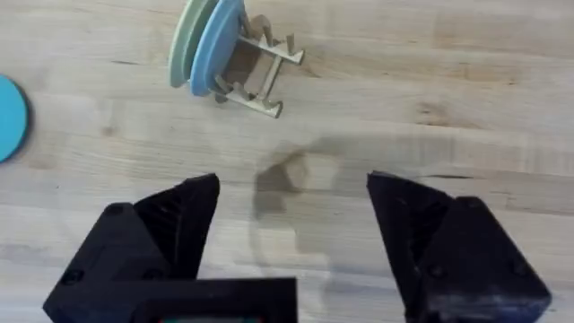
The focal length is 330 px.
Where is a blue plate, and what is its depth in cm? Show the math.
Position in the image: (9, 117)
Endpoints: (16, 82), (16, 153)
Span in pixels = 153 - 82 = 71 px
Physical span ≈ 8.4 cm
Distance = focal length * physical span / span in pixels = 330 * 8.4 / 71 = 39.0 cm
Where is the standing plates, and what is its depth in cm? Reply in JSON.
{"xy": [206, 44], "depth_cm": 27.8}
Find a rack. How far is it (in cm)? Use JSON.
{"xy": [273, 77], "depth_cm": 38.3}
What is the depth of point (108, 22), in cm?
39.5
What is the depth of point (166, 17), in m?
0.39
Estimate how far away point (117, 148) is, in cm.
39.0
